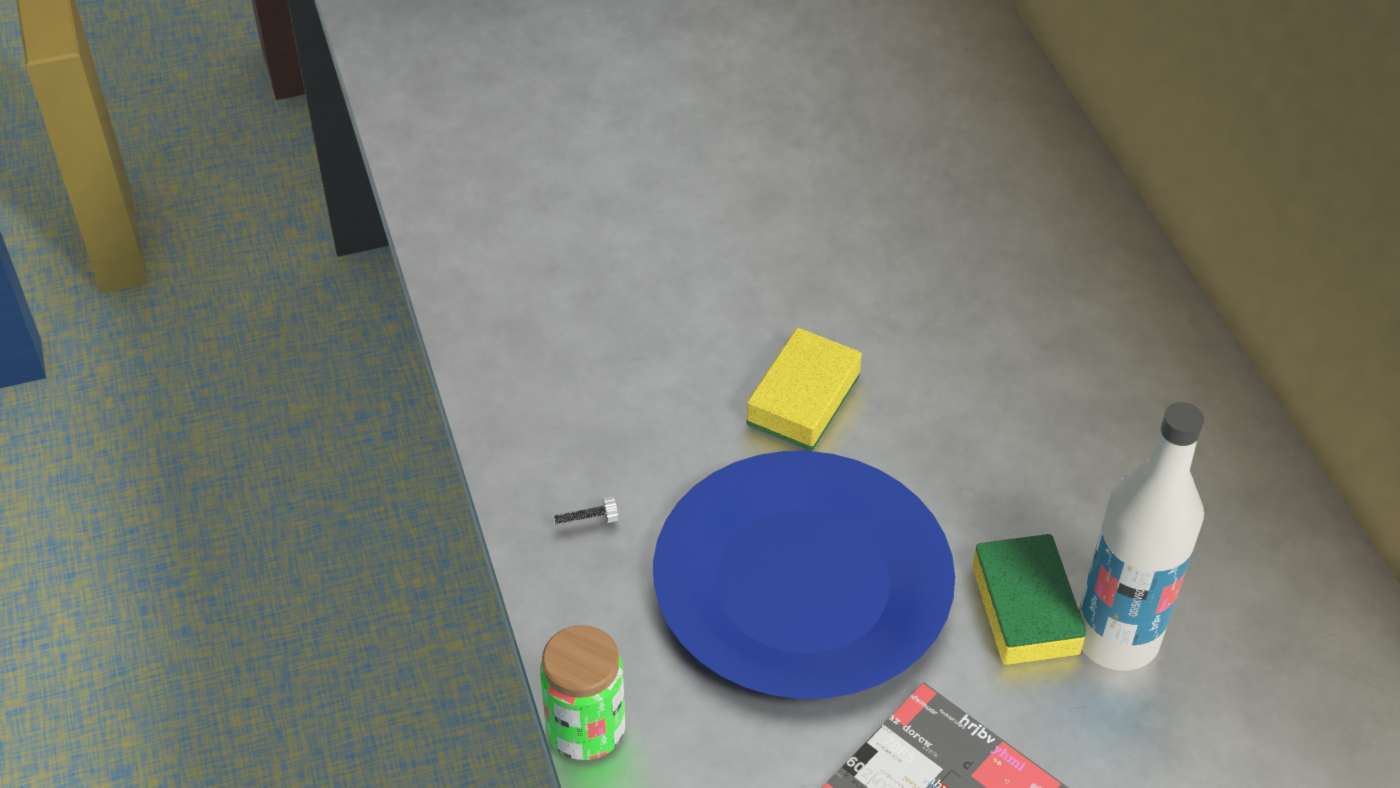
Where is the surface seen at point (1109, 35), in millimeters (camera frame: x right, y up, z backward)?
(434, 380, -2074)

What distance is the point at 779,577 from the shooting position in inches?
69.38

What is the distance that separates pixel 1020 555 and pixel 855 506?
0.161 meters

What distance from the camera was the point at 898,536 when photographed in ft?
5.857

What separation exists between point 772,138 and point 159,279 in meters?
1.340

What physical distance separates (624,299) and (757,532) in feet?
1.056

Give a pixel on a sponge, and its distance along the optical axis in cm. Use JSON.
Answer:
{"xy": [803, 388], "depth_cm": 186.6}

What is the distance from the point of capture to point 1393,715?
5.508ft

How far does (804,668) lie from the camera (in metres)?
1.694

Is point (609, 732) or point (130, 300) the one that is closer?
point (609, 732)

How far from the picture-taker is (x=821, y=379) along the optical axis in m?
1.873

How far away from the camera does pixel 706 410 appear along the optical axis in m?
1.893

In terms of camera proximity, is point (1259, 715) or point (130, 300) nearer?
point (1259, 715)

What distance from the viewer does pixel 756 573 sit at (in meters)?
1.765

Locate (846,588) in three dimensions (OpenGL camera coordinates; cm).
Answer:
(13.1, -17.4, -175.5)

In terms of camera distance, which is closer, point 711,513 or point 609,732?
point 609,732

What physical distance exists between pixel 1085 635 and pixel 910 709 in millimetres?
170

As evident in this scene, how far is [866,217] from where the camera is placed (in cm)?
206.6
